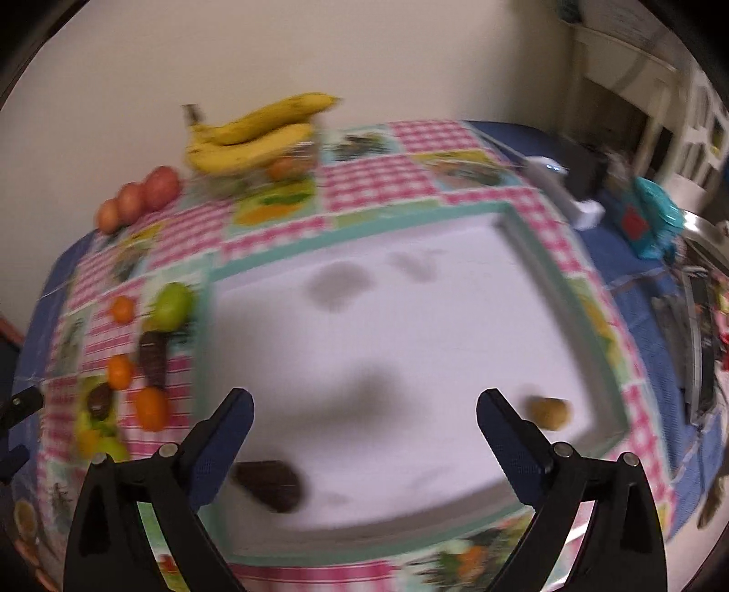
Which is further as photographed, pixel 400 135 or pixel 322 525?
pixel 400 135

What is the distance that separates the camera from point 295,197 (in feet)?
0.978

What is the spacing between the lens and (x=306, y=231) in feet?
0.859

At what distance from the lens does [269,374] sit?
0.644ft

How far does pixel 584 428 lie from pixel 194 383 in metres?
0.288

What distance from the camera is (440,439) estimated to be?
16.2 centimetres

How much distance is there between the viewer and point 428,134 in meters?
0.365

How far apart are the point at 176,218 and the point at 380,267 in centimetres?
32.2

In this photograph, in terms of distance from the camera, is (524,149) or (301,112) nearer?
(301,112)

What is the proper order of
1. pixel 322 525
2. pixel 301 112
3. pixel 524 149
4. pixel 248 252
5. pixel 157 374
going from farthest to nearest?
1. pixel 524 149
2. pixel 301 112
3. pixel 248 252
4. pixel 157 374
5. pixel 322 525

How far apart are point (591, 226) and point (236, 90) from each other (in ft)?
1.785

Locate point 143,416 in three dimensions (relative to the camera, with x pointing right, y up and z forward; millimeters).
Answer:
(-175, -82, 159)

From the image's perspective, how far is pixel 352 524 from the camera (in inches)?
5.48

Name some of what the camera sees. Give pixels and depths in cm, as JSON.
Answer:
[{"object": "small brownish-yellow fruit", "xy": [549, 412], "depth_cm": 14.3}, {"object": "dark brown fruit", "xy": [271, 485], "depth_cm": 13.1}, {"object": "white tray", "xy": [410, 319], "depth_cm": 20.7}]

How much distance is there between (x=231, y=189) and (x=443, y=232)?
272mm

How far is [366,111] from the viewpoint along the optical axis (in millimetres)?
379

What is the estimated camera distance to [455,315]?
0.669 feet

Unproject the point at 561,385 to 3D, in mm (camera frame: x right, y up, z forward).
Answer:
(147, -54, 165)
